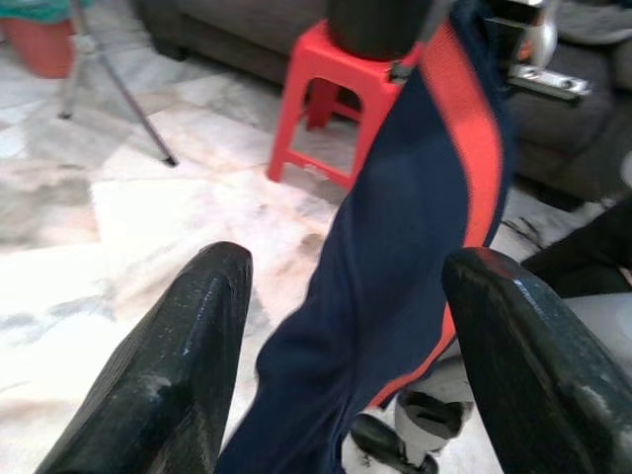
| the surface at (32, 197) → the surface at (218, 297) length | 123 centimeters |
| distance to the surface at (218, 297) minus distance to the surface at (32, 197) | -97 centimeters |
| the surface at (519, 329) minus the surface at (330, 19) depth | -89 centimeters |
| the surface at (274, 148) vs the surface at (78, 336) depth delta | 32 centimeters |
